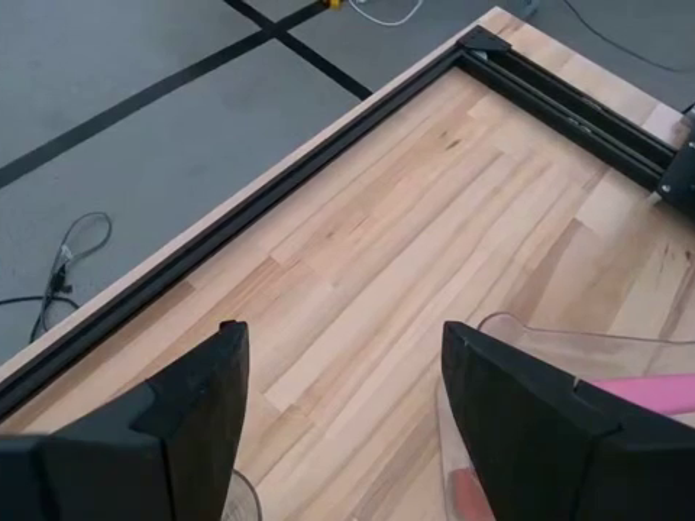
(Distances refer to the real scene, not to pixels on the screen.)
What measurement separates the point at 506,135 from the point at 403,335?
0.329 m

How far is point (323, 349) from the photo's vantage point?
0.432 meters

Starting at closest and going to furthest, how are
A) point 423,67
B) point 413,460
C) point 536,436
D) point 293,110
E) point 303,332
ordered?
1. point 536,436
2. point 413,460
3. point 303,332
4. point 423,67
5. point 293,110

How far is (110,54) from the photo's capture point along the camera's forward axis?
1.734 metres

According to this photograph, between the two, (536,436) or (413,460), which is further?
(413,460)

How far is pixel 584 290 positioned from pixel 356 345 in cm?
26.4

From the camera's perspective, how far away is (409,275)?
492 millimetres

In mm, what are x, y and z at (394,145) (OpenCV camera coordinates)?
(56, -141, 582)

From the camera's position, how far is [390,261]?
1.628 feet

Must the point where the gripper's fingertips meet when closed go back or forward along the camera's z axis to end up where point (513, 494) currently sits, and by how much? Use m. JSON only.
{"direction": "back", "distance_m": 0.030}

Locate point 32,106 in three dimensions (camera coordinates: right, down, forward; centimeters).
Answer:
(-109.9, -53.9, 153.8)

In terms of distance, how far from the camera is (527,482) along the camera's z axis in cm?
7.6

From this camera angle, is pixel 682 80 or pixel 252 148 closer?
pixel 252 148

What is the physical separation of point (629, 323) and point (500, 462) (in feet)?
1.672

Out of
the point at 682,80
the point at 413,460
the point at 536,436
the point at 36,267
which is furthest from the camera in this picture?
the point at 682,80

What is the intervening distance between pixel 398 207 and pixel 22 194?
1359 millimetres

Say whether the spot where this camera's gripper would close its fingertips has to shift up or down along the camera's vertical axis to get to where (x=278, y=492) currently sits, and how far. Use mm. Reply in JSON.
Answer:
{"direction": "down", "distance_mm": 164}

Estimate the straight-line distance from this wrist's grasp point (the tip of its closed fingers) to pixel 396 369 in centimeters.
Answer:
34.0

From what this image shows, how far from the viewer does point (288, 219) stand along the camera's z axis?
0.497 metres

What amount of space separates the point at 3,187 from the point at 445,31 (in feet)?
6.275

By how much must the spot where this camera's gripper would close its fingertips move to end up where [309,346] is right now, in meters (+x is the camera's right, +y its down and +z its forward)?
(-0.037, 0.059, 0.321)

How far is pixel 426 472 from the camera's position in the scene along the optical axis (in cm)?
39.7

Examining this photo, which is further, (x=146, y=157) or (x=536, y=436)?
(x=146, y=157)

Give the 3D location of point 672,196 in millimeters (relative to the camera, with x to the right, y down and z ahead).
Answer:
(390, -78, 598)

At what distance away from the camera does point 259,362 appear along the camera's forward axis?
1.357 feet

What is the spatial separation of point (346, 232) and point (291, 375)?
16.7cm

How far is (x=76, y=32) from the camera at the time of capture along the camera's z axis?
5.759ft
